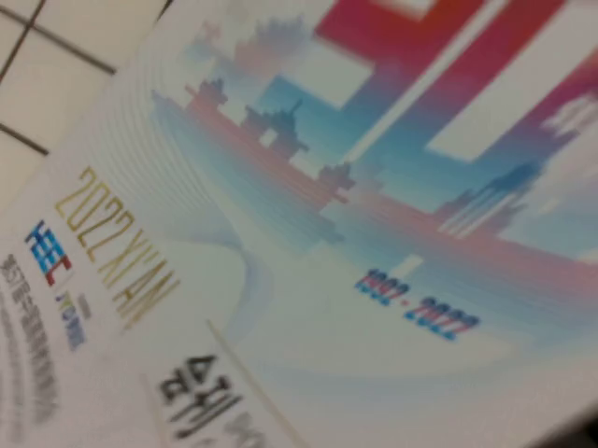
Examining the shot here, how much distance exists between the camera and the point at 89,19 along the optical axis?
0.243 metres

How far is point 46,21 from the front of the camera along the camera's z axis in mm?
248

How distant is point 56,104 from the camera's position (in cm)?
24.2

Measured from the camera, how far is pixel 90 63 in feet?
0.791

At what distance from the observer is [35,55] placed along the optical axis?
246mm

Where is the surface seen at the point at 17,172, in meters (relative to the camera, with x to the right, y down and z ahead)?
(-0.118, -0.027, 0.241)

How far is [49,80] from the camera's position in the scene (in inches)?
9.59

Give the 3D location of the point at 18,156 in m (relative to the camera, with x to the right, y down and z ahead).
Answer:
(-0.118, -0.034, 0.242)

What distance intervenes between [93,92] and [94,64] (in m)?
0.012

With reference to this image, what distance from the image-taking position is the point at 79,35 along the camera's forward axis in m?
0.244

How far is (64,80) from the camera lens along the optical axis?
243mm

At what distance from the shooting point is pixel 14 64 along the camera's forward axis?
247 mm

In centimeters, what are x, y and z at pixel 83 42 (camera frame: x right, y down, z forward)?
(-9.1, -8.2, 24.3)
